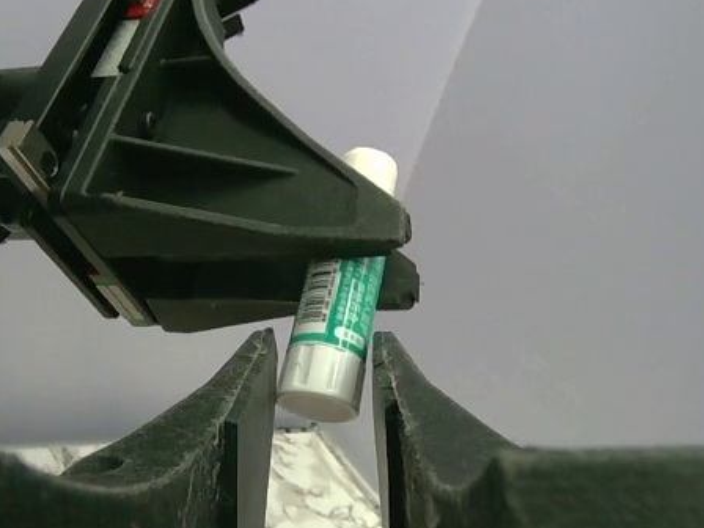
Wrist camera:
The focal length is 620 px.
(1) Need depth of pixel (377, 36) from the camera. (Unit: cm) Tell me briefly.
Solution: 74.5 centimetres or so.
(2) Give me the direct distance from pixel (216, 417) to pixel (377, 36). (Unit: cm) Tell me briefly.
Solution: Around 71.9 centimetres, point to point.
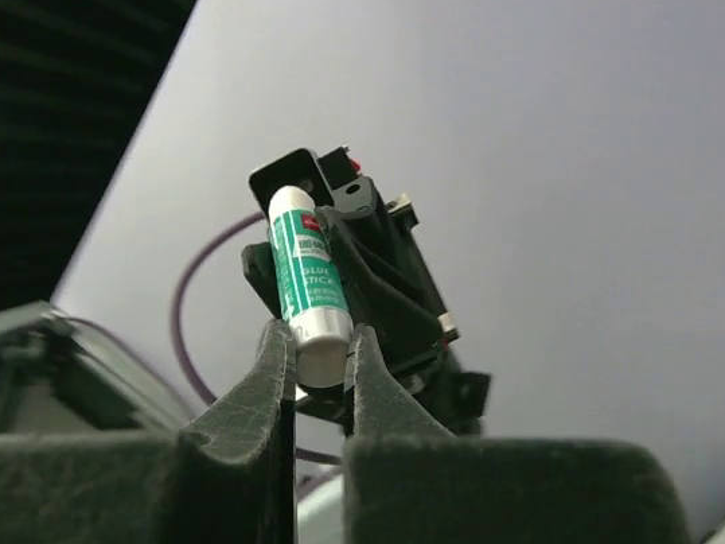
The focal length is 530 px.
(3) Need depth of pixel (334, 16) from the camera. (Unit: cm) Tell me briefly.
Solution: 66.8 centimetres or so.
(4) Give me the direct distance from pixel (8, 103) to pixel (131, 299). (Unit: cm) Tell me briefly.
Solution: Around 182.1 centimetres, point to point.
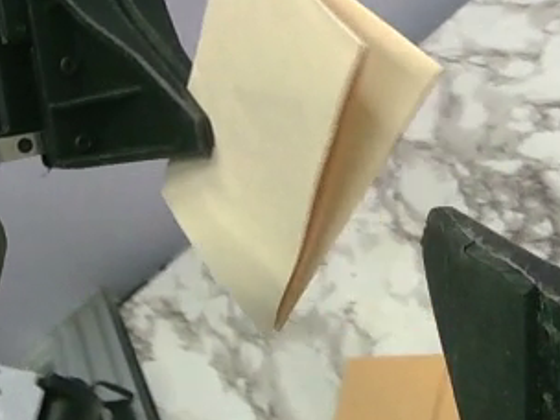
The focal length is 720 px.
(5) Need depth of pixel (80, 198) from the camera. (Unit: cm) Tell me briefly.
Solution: 87.1 centimetres or so.
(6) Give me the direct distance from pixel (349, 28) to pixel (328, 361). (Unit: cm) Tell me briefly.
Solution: Around 54.1 centimetres, point to point.
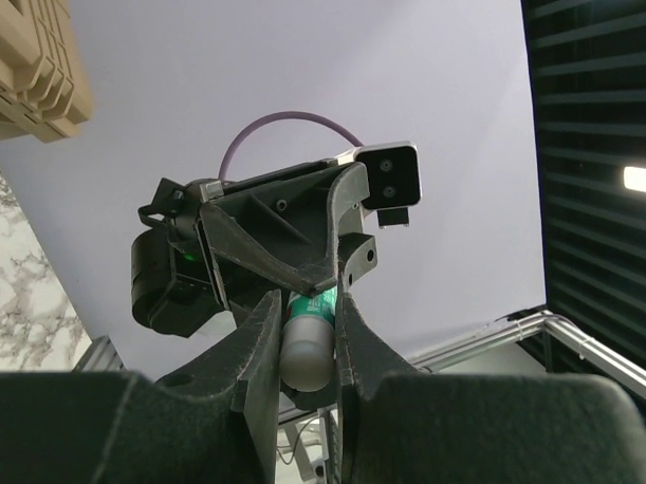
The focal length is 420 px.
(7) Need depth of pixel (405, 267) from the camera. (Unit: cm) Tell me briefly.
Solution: 87.5 centimetres or so.
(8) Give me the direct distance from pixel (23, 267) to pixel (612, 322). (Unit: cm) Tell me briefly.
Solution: Around 321.9 centimetres, point to point.
